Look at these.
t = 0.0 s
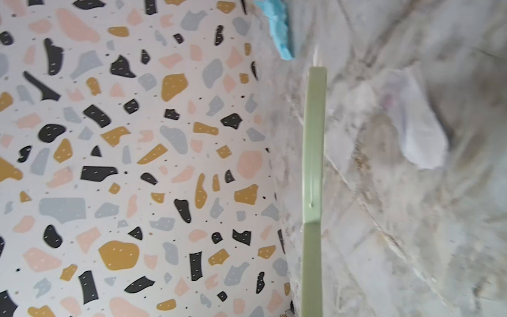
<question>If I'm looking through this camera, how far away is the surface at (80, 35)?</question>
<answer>Roughly 643 millimetres.</answer>
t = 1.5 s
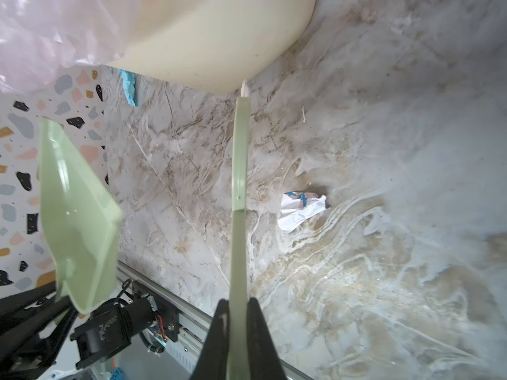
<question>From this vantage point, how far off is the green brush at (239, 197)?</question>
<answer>Approximately 124 millimetres.</answer>
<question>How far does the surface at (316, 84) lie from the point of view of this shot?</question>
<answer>The surface at (316, 84) sits about 245 millimetres away.</answer>
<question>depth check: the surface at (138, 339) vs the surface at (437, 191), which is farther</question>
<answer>The surface at (138, 339) is the farther one.</answer>
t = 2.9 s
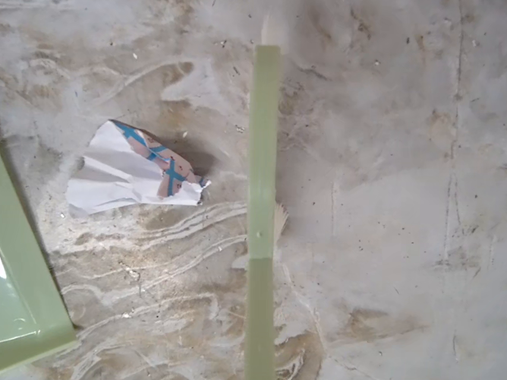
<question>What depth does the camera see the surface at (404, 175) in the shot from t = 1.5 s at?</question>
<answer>207 millimetres from the camera.</answer>
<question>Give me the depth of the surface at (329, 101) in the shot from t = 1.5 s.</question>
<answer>Roughly 239 millimetres from the viewpoint.</answer>
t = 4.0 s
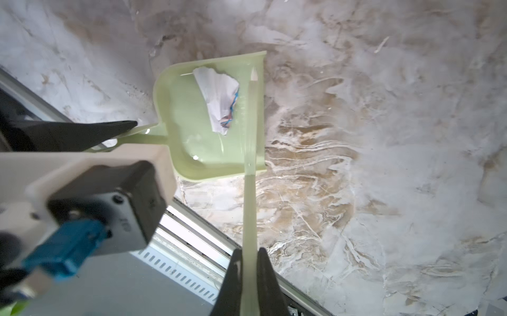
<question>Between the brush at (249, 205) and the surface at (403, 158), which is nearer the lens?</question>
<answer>the brush at (249, 205)</answer>
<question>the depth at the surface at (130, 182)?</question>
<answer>Close to 72 millimetres.</answer>
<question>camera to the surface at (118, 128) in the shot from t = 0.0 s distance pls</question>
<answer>About 632 millimetres.</answer>
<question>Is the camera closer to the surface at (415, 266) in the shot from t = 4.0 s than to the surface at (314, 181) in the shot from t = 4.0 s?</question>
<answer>No</answer>
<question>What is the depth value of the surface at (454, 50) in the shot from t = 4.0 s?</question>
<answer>Looks like 190 millimetres.</answer>
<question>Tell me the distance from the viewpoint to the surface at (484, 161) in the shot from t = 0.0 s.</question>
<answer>Depth: 136 millimetres.</answer>
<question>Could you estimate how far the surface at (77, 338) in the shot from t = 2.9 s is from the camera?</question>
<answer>Looks like 227 millimetres.</answer>
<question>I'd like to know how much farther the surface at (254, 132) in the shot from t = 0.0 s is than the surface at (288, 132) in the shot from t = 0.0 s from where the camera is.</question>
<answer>By about 210 millimetres.</answer>
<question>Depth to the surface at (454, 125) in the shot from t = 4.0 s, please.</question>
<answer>It's about 217 millimetres away.</answer>
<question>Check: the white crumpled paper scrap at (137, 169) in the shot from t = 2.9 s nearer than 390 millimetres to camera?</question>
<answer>Yes</answer>
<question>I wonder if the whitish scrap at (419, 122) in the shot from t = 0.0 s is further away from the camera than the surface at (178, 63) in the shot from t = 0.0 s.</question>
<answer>No</answer>
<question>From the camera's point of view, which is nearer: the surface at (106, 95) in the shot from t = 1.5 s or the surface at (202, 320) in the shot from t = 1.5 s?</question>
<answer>I'd say the surface at (202, 320) in the shot from t = 1.5 s.</answer>
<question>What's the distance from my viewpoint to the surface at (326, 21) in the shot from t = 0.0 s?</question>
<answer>Roughly 296 millimetres.</answer>
